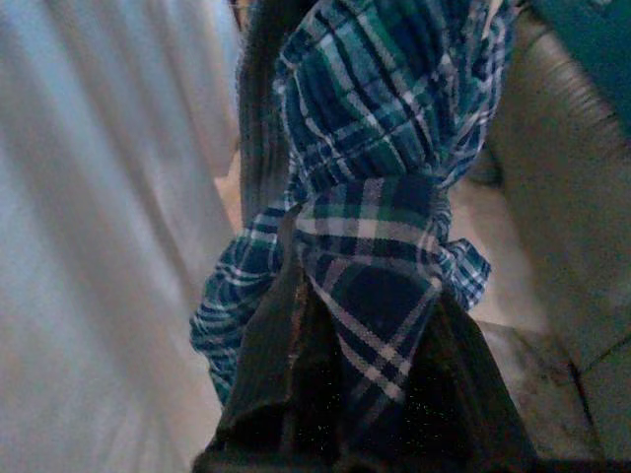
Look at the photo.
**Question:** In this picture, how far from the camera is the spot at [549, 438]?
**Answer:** Depth: 59.0 centimeters.

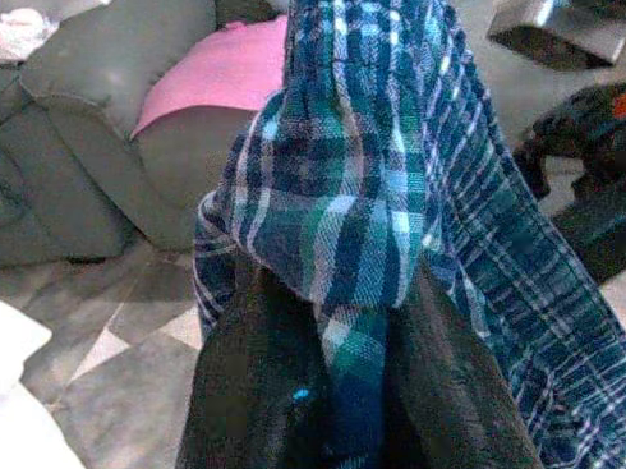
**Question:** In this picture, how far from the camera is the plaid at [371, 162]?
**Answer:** Depth: 6.6 centimeters.

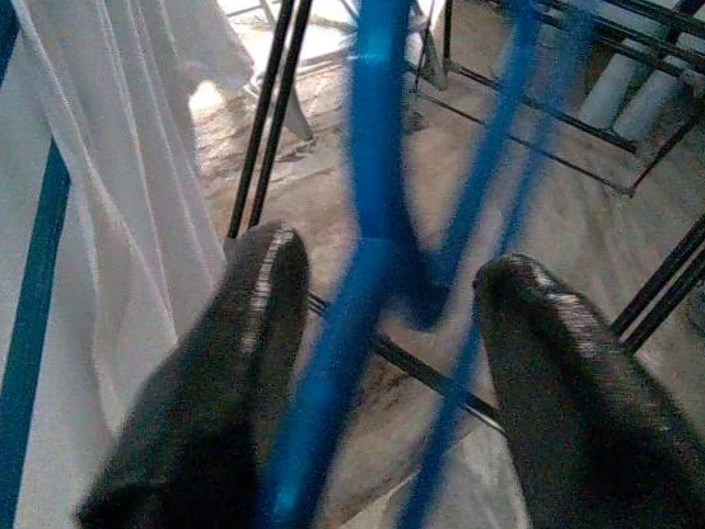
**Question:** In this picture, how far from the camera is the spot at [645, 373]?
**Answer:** Depth: 6.5 centimeters.

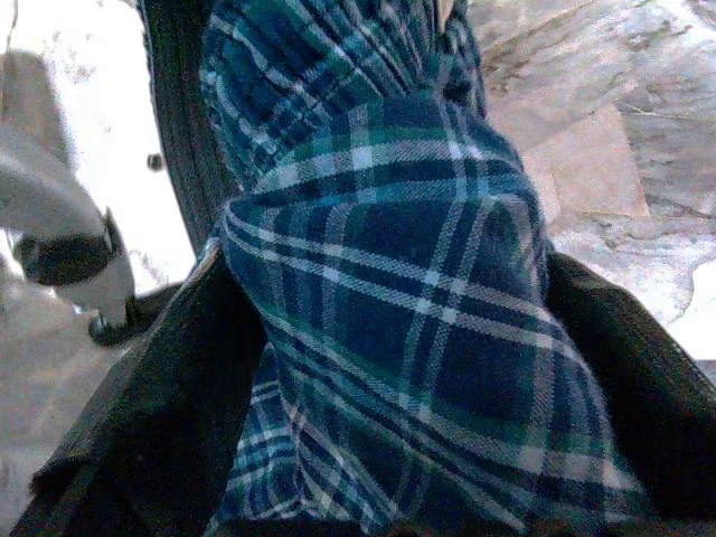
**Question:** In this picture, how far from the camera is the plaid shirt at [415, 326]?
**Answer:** Depth: 6.2 centimeters.

